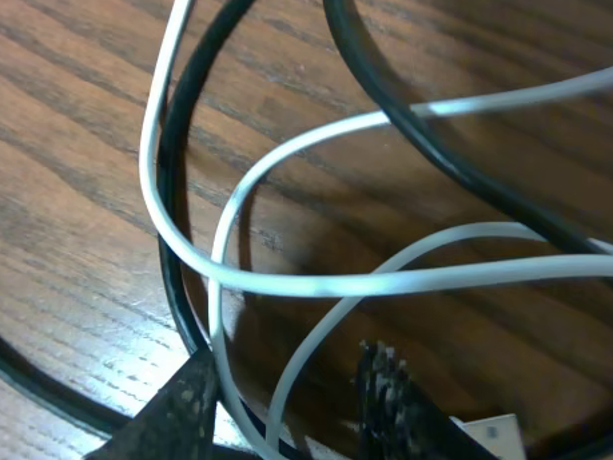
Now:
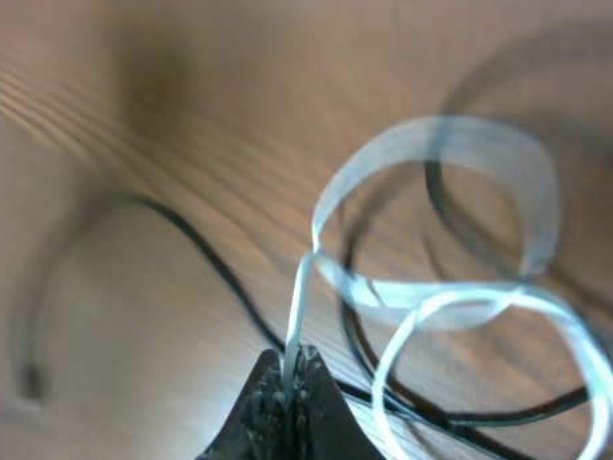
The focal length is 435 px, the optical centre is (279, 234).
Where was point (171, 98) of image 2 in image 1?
out of view
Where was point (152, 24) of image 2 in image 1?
out of view
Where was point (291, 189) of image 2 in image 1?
[13, 47]
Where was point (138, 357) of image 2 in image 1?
out of view
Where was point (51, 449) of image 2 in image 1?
out of view
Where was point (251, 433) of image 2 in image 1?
on the gripper
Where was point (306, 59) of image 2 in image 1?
out of view
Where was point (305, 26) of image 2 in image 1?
out of view
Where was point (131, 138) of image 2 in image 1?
out of view
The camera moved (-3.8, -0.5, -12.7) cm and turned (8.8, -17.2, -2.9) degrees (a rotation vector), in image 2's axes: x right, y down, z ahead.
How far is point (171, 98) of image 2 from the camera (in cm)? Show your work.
In image 1: out of view, so can't triangulate
Depth by eye ≈ 31.5 cm
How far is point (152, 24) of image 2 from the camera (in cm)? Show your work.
In image 1: out of view, so can't triangulate
Depth by eye ≈ 33.5 cm
